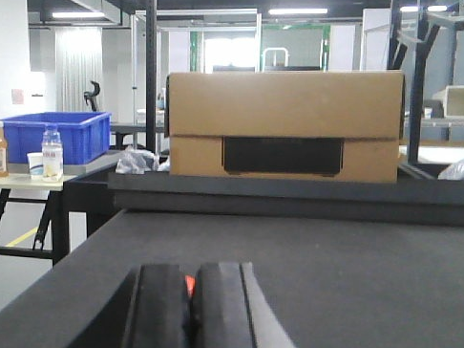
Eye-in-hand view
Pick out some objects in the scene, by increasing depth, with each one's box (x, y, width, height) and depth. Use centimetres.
brown cardboard box: [169, 72, 235, 110], 94.5 cm
clear water bottle: [42, 124, 21, 58], 145.4 cm
white paper cup: [27, 152, 16, 28], 151.1 cm
clear plastic bag: [116, 147, 42, 27], 152.2 cm
blue plastic crate: [2, 112, 108, 52], 164.8 cm

